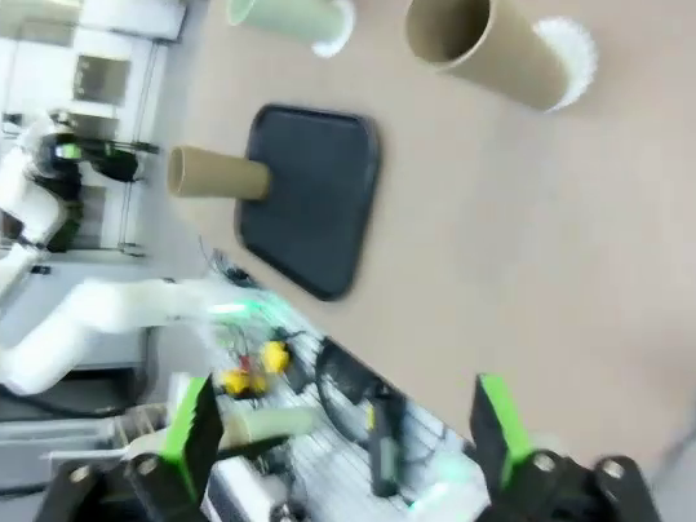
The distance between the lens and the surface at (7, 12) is 111.7 inches.
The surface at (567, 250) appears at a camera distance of 15.8 inches.
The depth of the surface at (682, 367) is 12.3 inches.
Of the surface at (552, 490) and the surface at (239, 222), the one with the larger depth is the surface at (239, 222).
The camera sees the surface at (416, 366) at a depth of 21.3 inches.
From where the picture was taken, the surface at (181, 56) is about 143.4 inches away.
